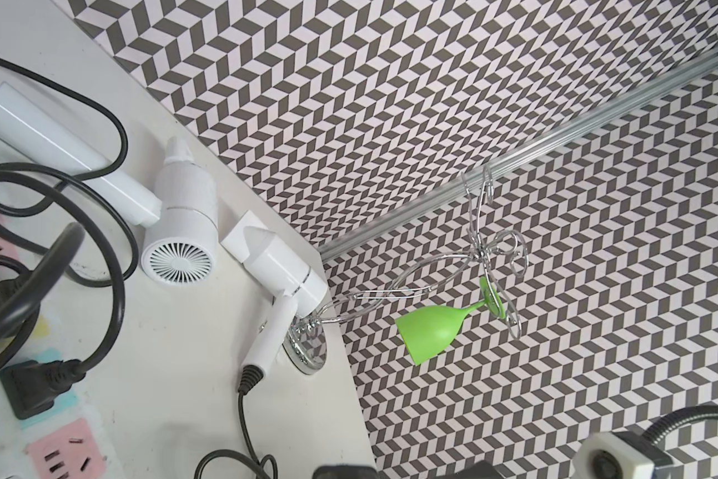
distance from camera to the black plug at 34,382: 200 millimeters
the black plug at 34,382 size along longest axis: 42 millimeters
